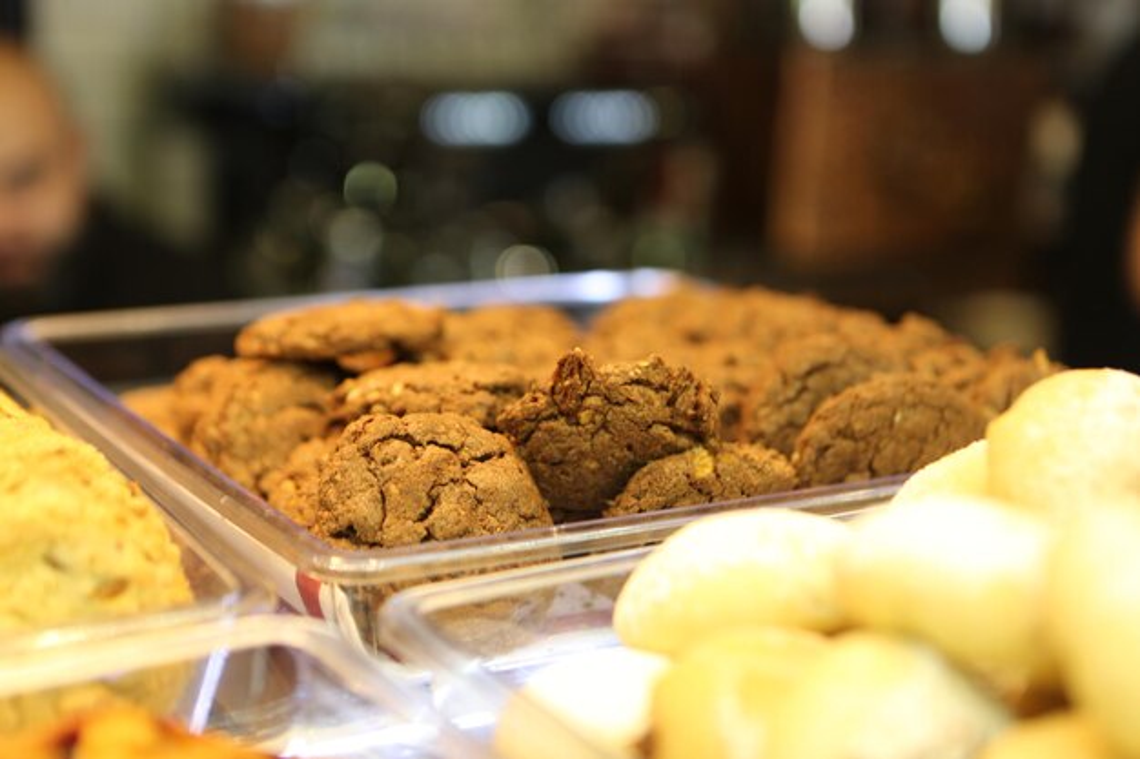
What's the z-distance of the cookie @ [423, 483] from the camera, in mm? Format: JSON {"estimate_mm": 754}
What's the z-distance of the pale bread roll @ [734, 579] from the camera, in mm? Format: JSON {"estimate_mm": 636}
What's the z-distance of the spot at pixel [62, 648] from the camera, in mm? Format: JSON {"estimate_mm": 631}
What's the z-distance of the spot at pixel [494, 625] from the camera, in mm? Format: JSON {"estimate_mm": 677}
What's the z-distance of the spot at pixel [379, 561] from the camera, in mm? Format: JSON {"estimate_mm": 706}
What's the z-distance of the spot at pixel [30, 483] from the camera, in mm? Format: JSON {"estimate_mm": 670}
distance from the spot at pixel [494, 625] to the pale bread roll @ [734, 579], in mm? Format: JSON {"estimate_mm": 81}
